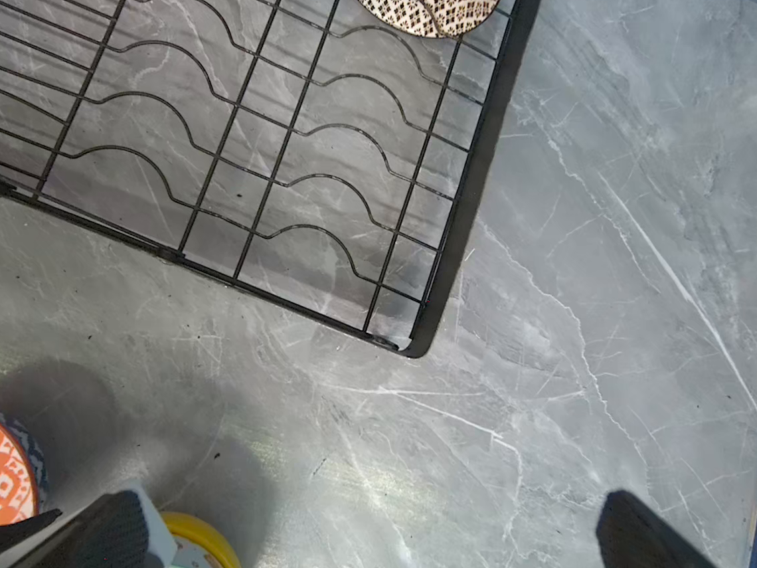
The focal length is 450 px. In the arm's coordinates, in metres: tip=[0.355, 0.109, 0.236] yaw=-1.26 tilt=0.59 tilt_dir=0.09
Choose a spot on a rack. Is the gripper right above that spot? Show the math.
Rack: pixel (30, 34)
Going straight down, the gripper lands at: (328, 372)
Offset right in the image ≈ -0.201 m
Offset up in the image ≈ 0.213 m
Image right, in the arm's axes = (cos(yaw), sin(yaw)) = (cos(-1.26), sin(-1.26)) = (0.306, -0.952)
Image up, in the arm's axes = (-sin(yaw), cos(yaw)) = (0.952, 0.306)
Move = offset right × image right + offset up × image up = -0.201 × (0.306, -0.952) + 0.213 × (0.952, 0.306) = (0.141, 0.257) m
Target = tip + move = (0.355, 0.109) + (0.141, 0.257) = (0.496, 0.366) m
Length of the move = √(0.141² + 0.257²) = 0.293 m
Lined up (within 0.02 m)? 0.293 ≥ 0.02, so no
